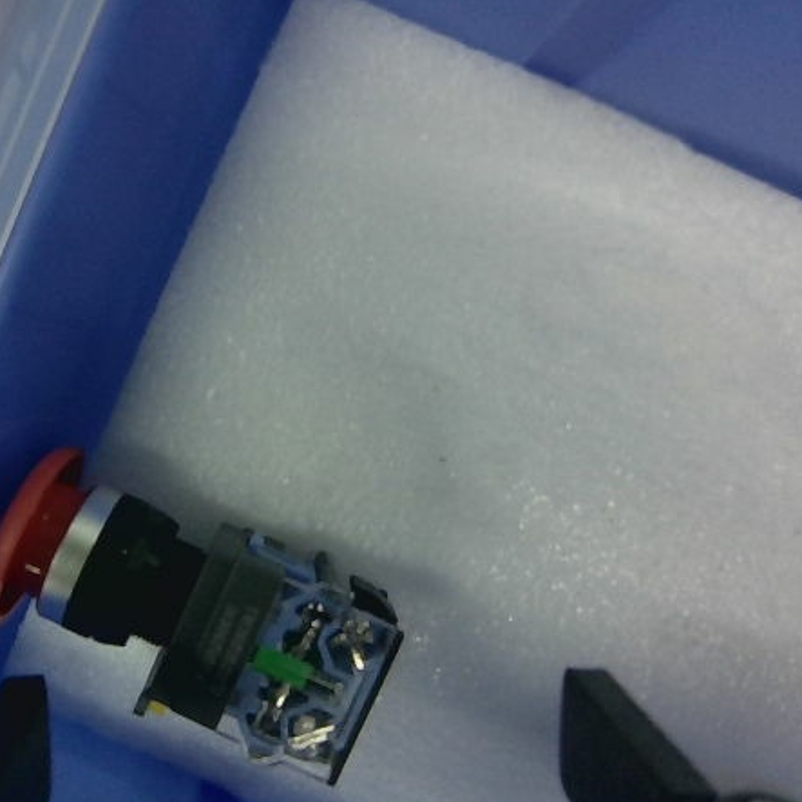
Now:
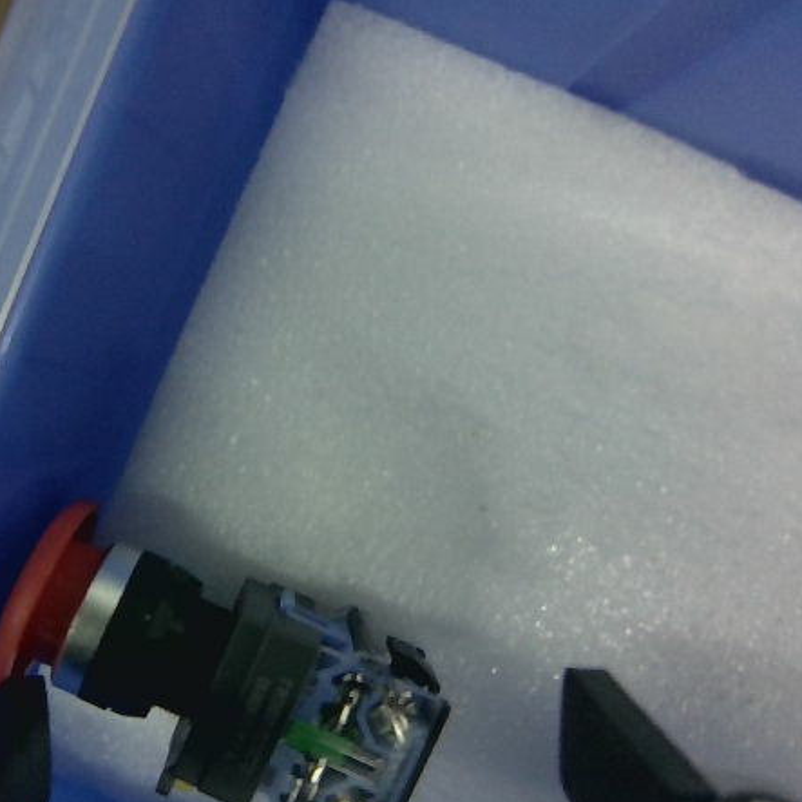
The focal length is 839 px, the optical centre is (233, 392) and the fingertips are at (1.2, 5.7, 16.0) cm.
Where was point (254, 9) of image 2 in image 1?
out of view
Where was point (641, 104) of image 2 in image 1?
[591, 80]
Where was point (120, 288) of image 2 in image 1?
[101, 251]
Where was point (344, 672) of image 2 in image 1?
[307, 602]
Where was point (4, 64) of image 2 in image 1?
out of view
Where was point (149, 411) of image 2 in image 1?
[131, 366]
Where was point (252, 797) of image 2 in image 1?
[221, 717]
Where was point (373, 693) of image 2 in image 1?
[333, 622]
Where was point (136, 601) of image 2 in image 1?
[115, 538]
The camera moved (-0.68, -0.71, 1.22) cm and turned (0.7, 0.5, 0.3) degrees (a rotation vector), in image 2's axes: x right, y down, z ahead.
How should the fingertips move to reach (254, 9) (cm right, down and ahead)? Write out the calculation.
Same point in image 1: out of view, so can't triangulate
Depth ≈ 15.7 cm
Right of the camera = (x - centre x) · depth / focal length = (254 - 233) · 15.7 / 839 = 0.4 cm
Down from the camera = (y - centre y) · depth / focal length = (9 - 392) · 15.7 / 839 = -7.2 cm
From the fingertips = (right, down, depth) - fingertips = (0.4, -7.2, 15.7) - (1.2, 5.7, 16.0) = (-0.8, -12.9, -0.3) cm
Is that point where the fingertips would close? no
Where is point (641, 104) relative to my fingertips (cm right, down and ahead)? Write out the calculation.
Same point in image 1: (591, 80)
Lens distortion: small
With the camera's turn undone = (591, 80) rotated by (-0.7, -0.5, -0.3) degrees = (579, 91)
Disparity in x = 579 - 641 = -62 px
Pixels from centre = 579 - 233 = 346 px
Depth = (focal length · move right - pixels from centre · move ahead) / disparity = (839 · (-0.68) - 346 · 1.22) / (-62) = (-570.52 - 422.12) / (-62) = -992.64 / (-62) = 16.0 cm
Right of the camera = (x - centre x) · depth / focal length = (641 - 233) · 16.0 / 839 = 7.8 cm
Down from the camera = (y - centre y) · depth / focal length = (104 - 392) · 16.0 / 839 = -5.5 cm
From the fingertips = (right, down, depth) - fingertips = (7.8, -5.5, 16.0) - (1.2, 5.7, 16.0) = (6.6, -11.2, 0.0) cm
Is that point where the fingertips would close? no
